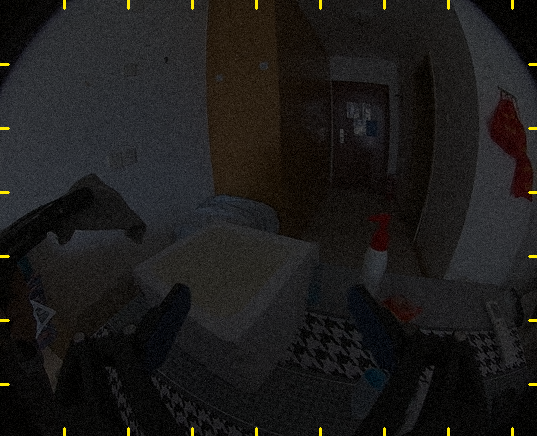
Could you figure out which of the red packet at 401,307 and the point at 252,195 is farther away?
point at 252,195
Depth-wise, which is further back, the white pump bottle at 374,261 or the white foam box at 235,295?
white foam box
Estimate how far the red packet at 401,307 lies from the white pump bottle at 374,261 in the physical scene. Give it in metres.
0.143
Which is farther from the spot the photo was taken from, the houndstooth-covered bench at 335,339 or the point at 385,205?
point at 385,205
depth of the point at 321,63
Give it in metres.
2.054
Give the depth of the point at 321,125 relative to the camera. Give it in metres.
2.365
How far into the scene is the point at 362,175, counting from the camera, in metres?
3.340
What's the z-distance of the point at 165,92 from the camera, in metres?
0.964
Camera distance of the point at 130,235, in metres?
0.187
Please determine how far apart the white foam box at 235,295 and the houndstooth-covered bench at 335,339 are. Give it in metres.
0.200
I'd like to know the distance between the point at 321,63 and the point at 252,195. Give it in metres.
2.237
